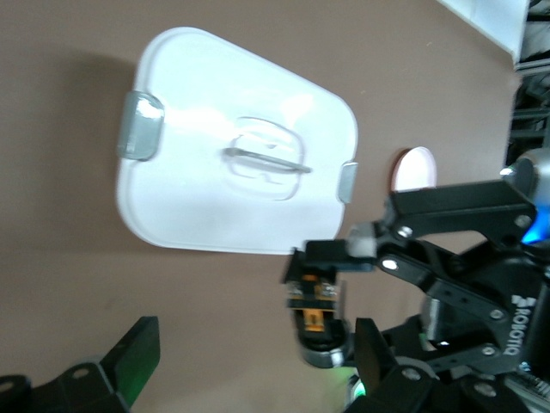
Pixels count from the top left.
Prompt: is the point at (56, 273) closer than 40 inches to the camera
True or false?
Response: True.

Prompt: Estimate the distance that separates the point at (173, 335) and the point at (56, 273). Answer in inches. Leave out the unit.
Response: 8.1

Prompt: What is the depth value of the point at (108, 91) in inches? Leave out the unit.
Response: 17.2

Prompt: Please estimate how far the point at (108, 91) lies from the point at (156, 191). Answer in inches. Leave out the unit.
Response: 7.7

